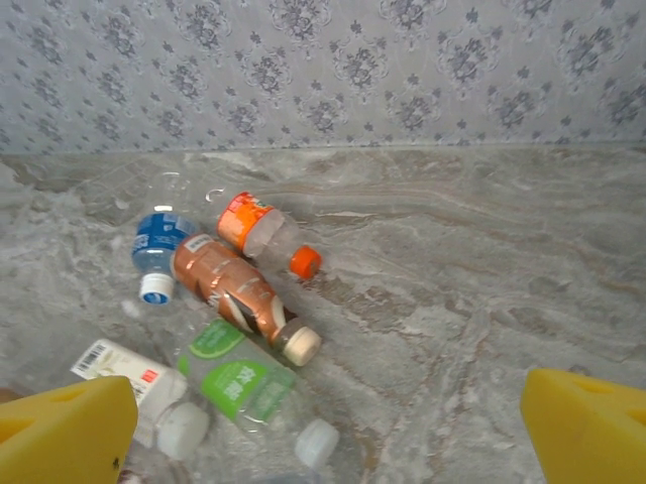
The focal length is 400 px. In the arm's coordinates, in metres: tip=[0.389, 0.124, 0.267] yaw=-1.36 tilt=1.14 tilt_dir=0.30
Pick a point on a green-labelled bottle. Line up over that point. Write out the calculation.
Green-labelled bottle: pixel (237, 385)
Going straight down, the gripper lands: below the image
Offset right in the image ≈ -0.105 m
Offset up in the image ≈ 0.075 m
Image right, in the arm's axes = (cos(yaw), sin(yaw)) = (cos(-1.36), sin(-1.36)) = (0.209, -0.978)
Image up, in the arm's axes = (-sin(yaw), cos(yaw)) = (0.978, 0.209)
Move = offset right * image right + offset up * image up = -0.105 * (0.209, -0.978) + 0.075 * (0.978, 0.209) = (0.051, 0.118) m
Target = tip + move = (0.389, 0.124) + (0.051, 0.118) = (0.440, 0.242) m
Length of the move = sqrt(0.051^2 + 0.118^2) = 0.129 m
Already lined up (within 0.02 m)? 0.129 >= 0.02, so no
